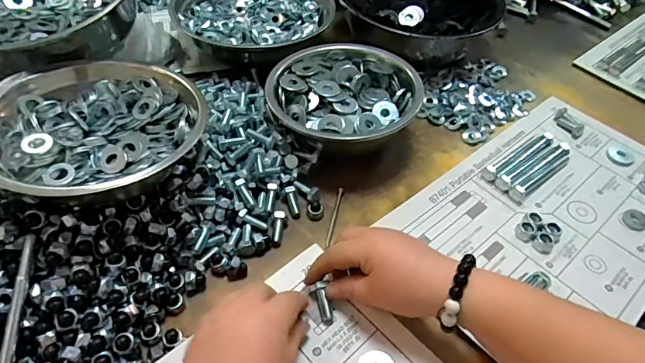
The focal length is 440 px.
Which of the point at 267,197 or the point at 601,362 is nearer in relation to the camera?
the point at 601,362

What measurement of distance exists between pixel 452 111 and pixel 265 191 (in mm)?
278

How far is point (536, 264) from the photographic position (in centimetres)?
43.5

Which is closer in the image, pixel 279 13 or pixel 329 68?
pixel 329 68

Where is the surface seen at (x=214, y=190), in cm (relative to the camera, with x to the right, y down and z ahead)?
(-10.6, 0.9, 43.5)

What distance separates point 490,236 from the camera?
1.488ft

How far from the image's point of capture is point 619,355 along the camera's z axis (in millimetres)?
259

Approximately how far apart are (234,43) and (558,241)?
45.1 cm

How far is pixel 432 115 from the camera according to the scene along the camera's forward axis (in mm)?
580

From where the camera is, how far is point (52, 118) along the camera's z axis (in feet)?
1.303

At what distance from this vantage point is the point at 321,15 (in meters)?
0.646

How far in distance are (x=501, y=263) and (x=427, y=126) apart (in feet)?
0.675

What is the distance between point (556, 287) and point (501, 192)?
4.68 inches

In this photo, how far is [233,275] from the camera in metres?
0.407

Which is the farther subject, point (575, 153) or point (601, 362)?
point (575, 153)

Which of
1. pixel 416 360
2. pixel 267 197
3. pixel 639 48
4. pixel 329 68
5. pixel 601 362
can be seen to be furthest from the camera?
pixel 639 48

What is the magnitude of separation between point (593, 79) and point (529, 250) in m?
0.371

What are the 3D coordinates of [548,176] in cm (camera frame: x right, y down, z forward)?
(26.0, -0.6, 50.9)

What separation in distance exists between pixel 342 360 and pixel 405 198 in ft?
0.647

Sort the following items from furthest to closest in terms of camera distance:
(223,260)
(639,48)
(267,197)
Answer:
1. (639,48)
2. (267,197)
3. (223,260)

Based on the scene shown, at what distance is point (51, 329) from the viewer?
331 millimetres

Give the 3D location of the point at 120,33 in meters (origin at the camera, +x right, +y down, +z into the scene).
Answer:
(-0.229, -0.167, 0.501)

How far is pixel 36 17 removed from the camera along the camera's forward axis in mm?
468
